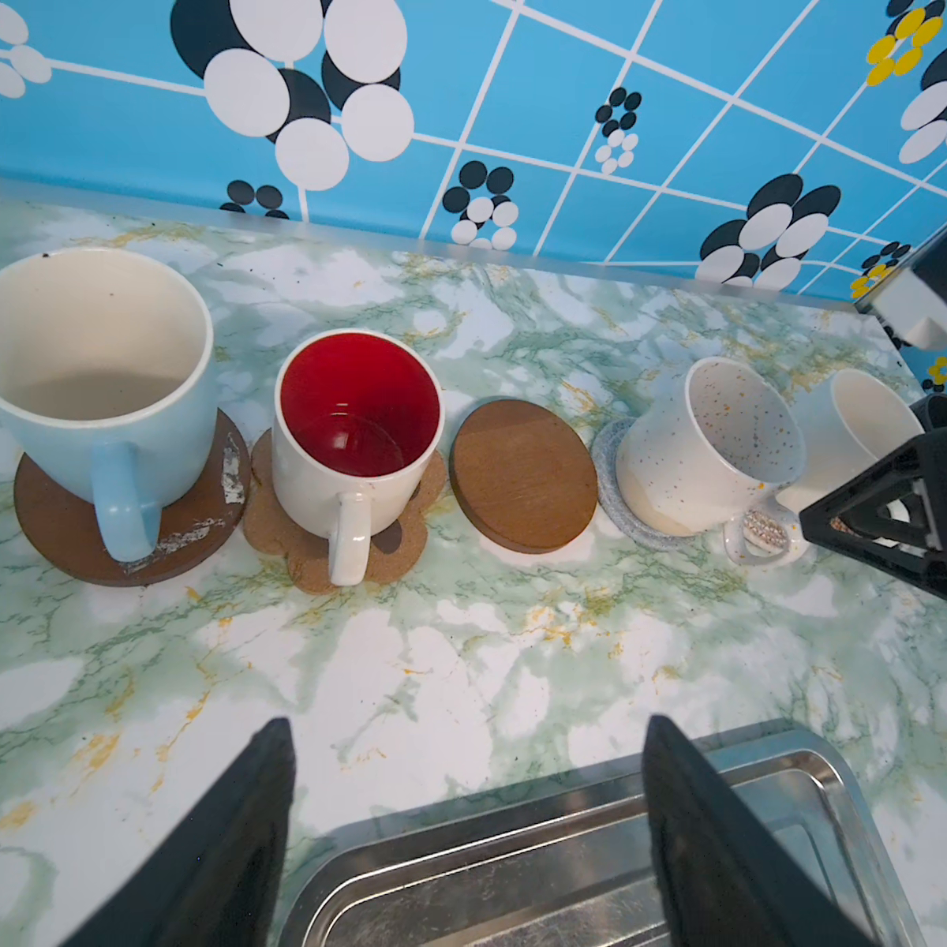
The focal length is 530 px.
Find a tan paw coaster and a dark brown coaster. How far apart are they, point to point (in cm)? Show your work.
Tan paw coaster: at (272, 534), depth ≈ 30.9 cm
Dark brown coaster: at (520, 462), depth ≈ 37.9 cm
Offset across the image ≈ 15.7 cm
Depth offset = 37.9 − 30.9 = 7.0 cm
Total distance = √(offset across the image² + depth offset²) = √(15.7² + 7.0²) = 17.2 cm
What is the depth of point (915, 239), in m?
0.65
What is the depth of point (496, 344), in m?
0.44
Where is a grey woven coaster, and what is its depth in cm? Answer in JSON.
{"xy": [656, 540], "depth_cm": 38.7}
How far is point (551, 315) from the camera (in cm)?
48.0
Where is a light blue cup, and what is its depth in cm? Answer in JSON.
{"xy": [83, 337], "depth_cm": 24.6}
